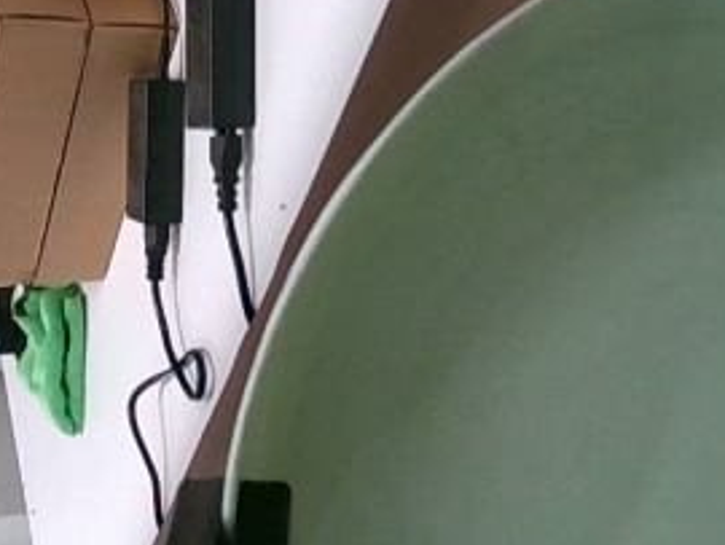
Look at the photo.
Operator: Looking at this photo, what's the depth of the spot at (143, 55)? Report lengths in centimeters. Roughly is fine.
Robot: approximately 75 cm
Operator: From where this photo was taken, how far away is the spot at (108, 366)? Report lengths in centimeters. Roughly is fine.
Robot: approximately 94 cm
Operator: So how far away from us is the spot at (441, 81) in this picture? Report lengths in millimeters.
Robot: approximately 149 mm
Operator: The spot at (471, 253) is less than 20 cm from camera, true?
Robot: yep
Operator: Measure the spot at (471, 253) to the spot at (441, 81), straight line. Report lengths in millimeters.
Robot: approximately 34 mm
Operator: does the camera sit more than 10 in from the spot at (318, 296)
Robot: nope
